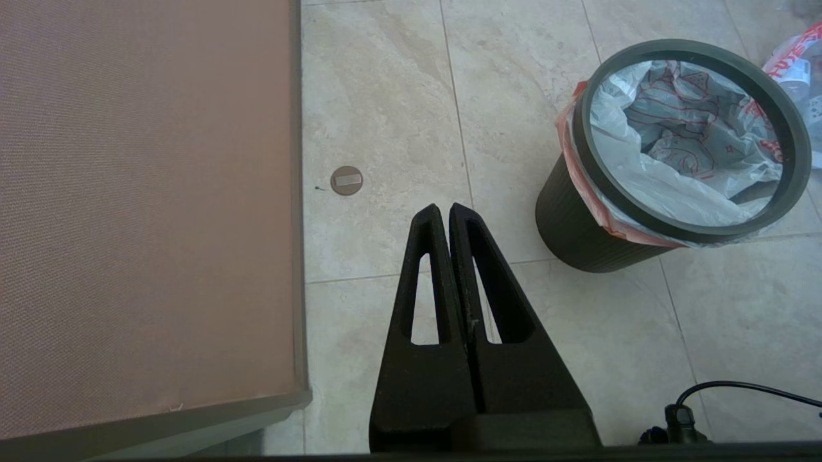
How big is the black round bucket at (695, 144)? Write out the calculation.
Real size ≈ 25.6 cm
Edge pixels: (594, 72), (788, 210)
Apparent size = √((788 - 594)² + (210 - 72)²) = 238 px
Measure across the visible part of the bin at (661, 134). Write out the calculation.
Real size ≈ 24.2 cm
Edge pixels: (640, 43), (687, 246)
Apparent size = √((687 - 640)² + (246 - 43)²) = 208 px
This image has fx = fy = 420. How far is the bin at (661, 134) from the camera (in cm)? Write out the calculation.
Depth = focal length × real size / apparent size = 420 × 24.2 / 208 = 48.9 cm
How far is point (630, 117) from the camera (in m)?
0.554
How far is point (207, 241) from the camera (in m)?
0.384
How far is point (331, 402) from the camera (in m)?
0.640
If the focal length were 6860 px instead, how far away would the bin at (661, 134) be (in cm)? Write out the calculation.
Depth = focal length × real size / apparent size = 6860 × 24.2 / 208 = 798.1 cm
